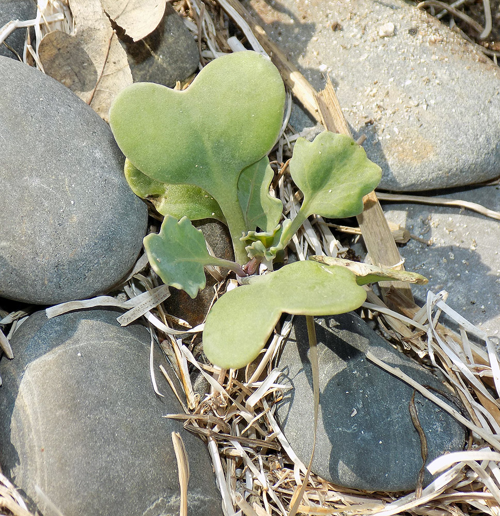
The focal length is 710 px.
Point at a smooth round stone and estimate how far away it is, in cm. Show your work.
Pixel: (360, 409)
Endpoints: (291, 333), (428, 482)
Size in the image = √((428 - 291)² + (482 - 333)²) = 202 px
Real size ≈ 3.7 cm
Distance from the camera = focal length × real size / size in the image = 710 × 3.7 / 202 = 13.0 cm
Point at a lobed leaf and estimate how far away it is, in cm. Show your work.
Pixel: (268, 304)
Endpoints: (203, 341), (352, 273)
Size in the image = √((352 - 203)² + (341 - 273)²) = 164 px
Real size ≈ 2.5 cm
Distance from the camera = focal length × real size / size in the image = 710 × 2.5 / 164 = 10.8 cm
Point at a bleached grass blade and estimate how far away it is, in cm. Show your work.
Pixel: (85, 305)
Endpoints: (45, 311), (129, 300)
Size in the image = √((129 - 45)² + (311 - 300)²) = 85 px
Real size ≈ 1.6 cm
Distance from the camera = focal length × real size / size in the image = 710 × 1.6 / 85 = 13.4 cm
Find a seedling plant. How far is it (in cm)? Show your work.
Pixel: (233, 190)
Endpoints: (189, 87), (293, 311)
Size in the image = √((293 - 189)² + (311 - 87)²) = 247 px
Real size ≈ 4.4 cm
Distance from the camera = focal length × real size / size in the image = 710 × 4.4 / 247 = 12.6 cm
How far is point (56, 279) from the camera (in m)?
0.126
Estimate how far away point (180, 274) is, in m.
0.118
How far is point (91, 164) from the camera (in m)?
0.128
